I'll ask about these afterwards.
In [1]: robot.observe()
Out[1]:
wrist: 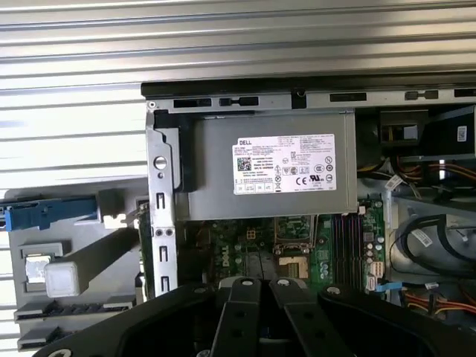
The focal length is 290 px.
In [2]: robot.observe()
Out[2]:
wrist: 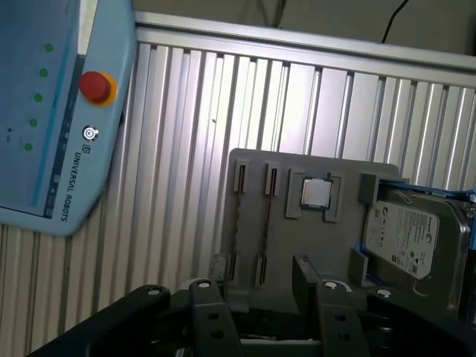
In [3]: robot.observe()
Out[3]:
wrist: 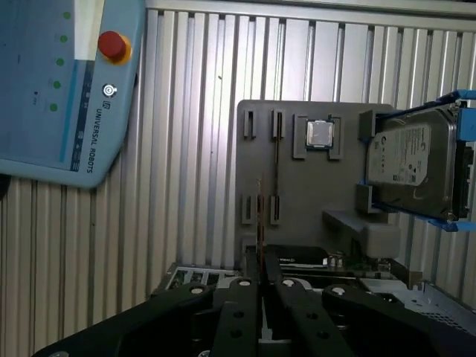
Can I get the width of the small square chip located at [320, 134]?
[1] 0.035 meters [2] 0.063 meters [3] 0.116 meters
1
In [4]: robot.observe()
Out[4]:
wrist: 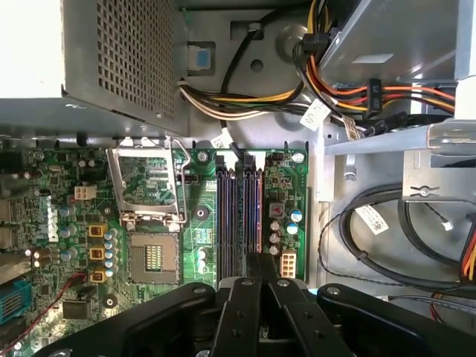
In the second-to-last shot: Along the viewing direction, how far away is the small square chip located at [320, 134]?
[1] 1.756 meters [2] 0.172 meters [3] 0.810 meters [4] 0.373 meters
4
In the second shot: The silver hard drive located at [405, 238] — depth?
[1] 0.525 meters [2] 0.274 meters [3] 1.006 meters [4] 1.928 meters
2
